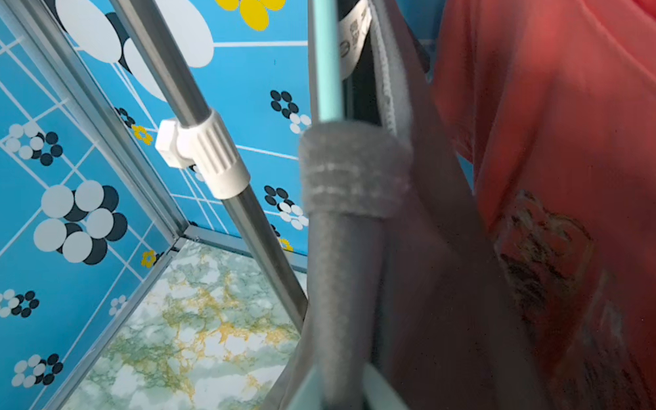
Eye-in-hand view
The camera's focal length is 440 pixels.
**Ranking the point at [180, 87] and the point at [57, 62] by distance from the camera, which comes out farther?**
point at [57, 62]

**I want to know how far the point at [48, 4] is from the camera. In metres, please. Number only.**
0.567

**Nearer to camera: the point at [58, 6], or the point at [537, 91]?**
point at [537, 91]

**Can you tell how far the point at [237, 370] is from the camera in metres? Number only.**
0.595

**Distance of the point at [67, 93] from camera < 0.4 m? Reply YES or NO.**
NO

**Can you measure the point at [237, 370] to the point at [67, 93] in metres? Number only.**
0.444

